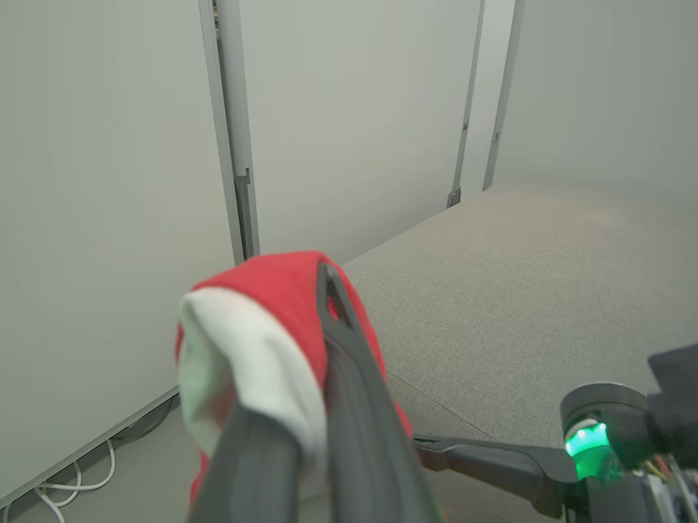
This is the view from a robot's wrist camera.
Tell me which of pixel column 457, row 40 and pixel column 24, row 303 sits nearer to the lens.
pixel column 24, row 303

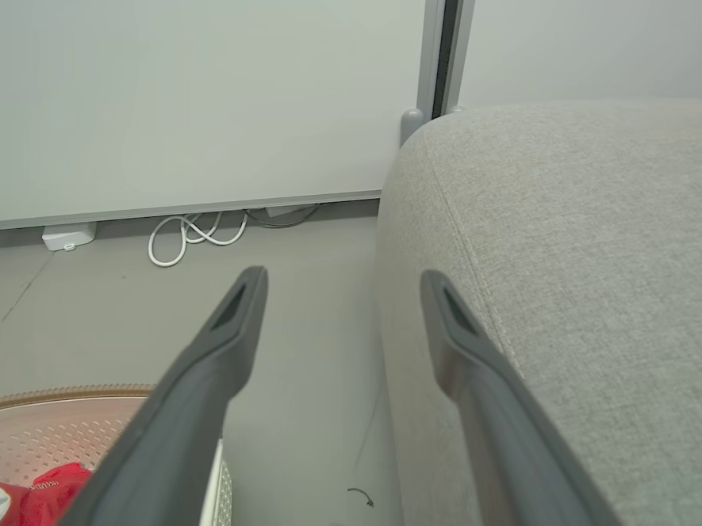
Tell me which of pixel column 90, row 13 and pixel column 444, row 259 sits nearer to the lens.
pixel column 444, row 259

